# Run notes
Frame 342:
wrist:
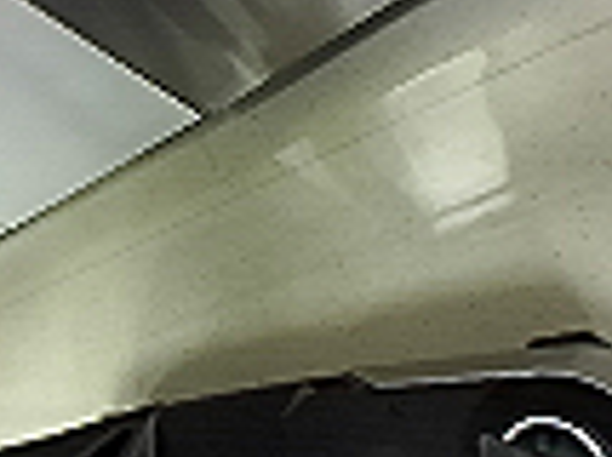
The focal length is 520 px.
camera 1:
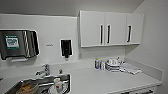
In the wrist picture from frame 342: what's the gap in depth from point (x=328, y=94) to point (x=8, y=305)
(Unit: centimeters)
~25.8cm

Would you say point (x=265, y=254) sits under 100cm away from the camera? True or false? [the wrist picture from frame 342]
True

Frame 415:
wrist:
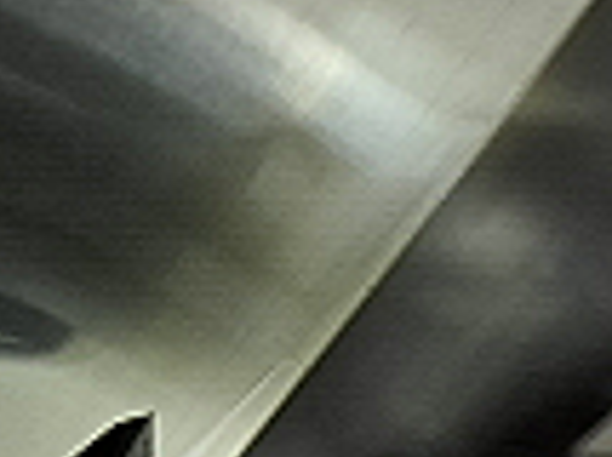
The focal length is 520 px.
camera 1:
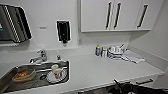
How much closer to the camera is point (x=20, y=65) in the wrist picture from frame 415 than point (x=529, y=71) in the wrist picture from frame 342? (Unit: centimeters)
59.7cm

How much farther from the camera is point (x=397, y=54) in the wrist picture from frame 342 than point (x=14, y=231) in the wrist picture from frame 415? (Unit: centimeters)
65.8cm

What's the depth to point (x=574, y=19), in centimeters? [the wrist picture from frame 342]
~67.3cm

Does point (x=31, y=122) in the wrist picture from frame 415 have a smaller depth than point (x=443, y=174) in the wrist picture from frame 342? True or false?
True

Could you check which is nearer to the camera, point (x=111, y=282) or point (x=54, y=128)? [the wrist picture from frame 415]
Point (x=54, y=128)

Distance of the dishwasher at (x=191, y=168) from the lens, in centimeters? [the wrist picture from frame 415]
~11.3cm

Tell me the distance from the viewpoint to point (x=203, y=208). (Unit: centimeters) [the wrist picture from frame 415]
~12.0cm

